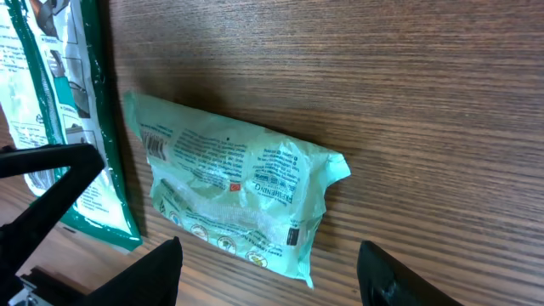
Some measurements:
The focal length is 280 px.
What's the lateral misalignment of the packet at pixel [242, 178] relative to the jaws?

left by 1.3 centimetres

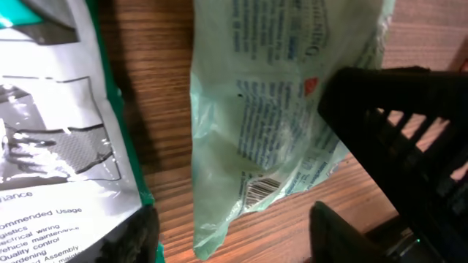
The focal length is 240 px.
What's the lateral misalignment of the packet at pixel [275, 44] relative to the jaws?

right by 1.2 centimetres

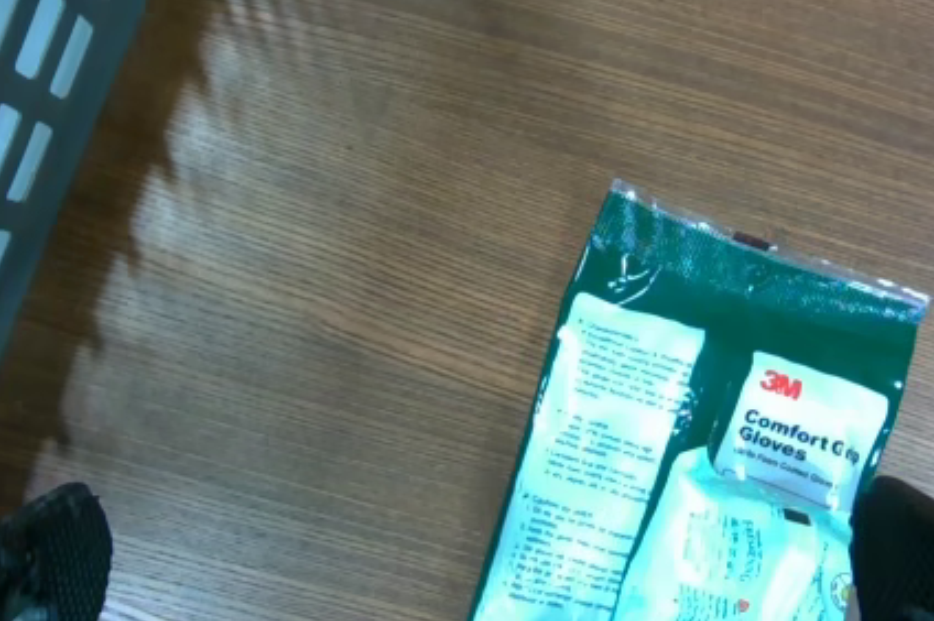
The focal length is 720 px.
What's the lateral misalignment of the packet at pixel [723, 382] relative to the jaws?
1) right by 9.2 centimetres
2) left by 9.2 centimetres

1)

